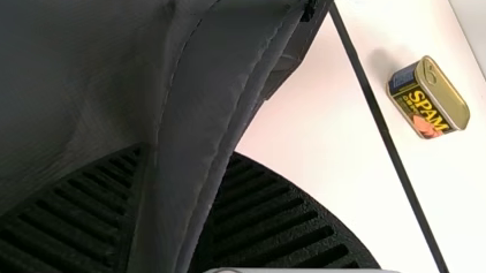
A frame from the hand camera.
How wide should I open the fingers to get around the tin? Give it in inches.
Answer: 3.8 inches
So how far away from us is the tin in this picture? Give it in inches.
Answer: 20.7 inches
